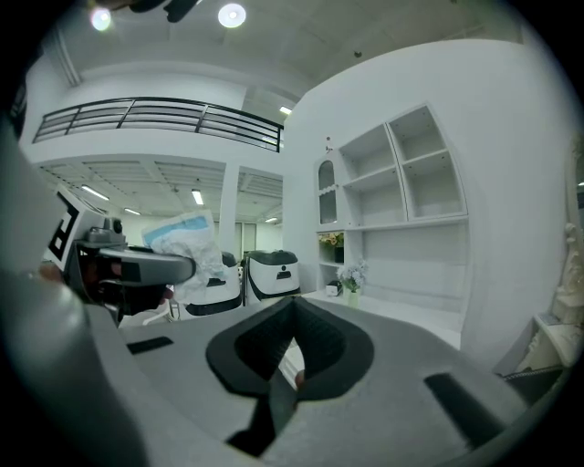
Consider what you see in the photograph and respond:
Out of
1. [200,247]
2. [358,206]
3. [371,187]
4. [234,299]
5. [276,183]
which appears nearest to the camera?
[200,247]

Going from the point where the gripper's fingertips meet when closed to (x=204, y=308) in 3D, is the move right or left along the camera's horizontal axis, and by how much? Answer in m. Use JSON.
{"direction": "left", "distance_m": 0.727}

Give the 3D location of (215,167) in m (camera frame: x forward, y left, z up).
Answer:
(1.983, 1.289, 1.009)

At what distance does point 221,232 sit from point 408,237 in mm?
2055

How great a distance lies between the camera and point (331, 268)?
3.893 ft

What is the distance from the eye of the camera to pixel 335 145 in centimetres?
122.1

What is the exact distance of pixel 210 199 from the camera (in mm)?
3709

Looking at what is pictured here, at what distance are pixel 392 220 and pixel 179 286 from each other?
1081mm

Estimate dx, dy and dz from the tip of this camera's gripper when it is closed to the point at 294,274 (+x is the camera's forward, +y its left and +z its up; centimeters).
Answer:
(134.2, -1.1, -44.4)

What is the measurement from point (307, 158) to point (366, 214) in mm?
1152

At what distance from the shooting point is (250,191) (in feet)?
11.29

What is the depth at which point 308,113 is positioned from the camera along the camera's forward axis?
1.70 metres

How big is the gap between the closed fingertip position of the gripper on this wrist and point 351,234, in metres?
0.94

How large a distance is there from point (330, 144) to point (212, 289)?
165.3 cm

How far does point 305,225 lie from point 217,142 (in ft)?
6.17

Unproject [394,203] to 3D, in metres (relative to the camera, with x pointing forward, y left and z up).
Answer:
(0.817, -0.695, 0.170)

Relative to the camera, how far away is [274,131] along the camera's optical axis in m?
2.54

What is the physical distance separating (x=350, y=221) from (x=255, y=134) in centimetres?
258.4

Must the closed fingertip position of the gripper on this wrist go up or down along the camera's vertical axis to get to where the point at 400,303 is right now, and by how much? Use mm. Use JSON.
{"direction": "down", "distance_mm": 443}

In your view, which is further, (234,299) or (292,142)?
(292,142)

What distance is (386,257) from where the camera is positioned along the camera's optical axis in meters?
0.87

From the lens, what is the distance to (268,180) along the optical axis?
9.529ft

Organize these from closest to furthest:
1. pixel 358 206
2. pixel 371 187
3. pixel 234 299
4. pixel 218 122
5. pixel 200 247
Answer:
pixel 200 247 < pixel 371 187 < pixel 358 206 < pixel 234 299 < pixel 218 122

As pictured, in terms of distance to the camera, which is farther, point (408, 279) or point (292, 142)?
point (292, 142)

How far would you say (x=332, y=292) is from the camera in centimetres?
96.0

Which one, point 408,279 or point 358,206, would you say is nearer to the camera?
point 408,279

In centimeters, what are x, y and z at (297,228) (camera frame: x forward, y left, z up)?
(185.9, -5.5, 0.0)
